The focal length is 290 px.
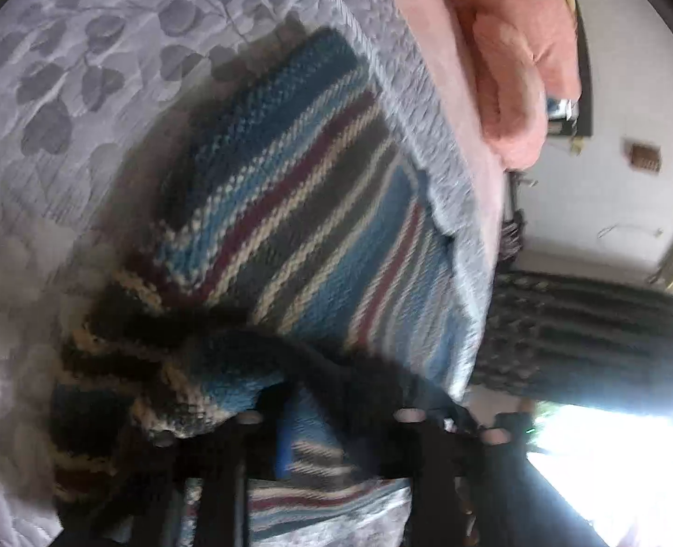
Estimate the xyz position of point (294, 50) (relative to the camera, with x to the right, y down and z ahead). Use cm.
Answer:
(-2.2, -12.7, 12.4)

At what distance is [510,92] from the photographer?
470 mm

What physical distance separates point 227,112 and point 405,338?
0.24 m

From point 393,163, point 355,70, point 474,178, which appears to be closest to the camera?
point 355,70

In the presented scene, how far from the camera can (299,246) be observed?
14.9 centimetres

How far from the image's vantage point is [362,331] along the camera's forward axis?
0.668 feet

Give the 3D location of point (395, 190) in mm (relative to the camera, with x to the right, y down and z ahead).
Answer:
(49, -69, 226)

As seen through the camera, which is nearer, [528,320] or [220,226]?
[220,226]

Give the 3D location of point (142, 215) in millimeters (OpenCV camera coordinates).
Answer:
(-78, -25, 94)

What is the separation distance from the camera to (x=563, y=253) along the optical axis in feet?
6.96

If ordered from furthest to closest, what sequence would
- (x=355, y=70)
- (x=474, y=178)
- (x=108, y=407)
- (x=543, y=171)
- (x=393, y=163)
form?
(x=543, y=171)
(x=474, y=178)
(x=393, y=163)
(x=355, y=70)
(x=108, y=407)

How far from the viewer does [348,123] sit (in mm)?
168

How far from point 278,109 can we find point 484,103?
2.158 feet

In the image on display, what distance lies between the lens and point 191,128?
0.342ft

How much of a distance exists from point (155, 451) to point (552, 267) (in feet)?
9.93

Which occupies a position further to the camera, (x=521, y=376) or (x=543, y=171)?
(x=521, y=376)

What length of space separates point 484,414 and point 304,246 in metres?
2.56

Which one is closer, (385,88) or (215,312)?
(215,312)

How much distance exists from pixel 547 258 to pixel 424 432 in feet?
9.87

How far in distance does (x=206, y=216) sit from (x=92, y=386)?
83 mm

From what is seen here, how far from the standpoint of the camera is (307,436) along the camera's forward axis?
0.19 metres

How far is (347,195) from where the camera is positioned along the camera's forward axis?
176mm

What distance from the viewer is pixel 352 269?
0.18 metres
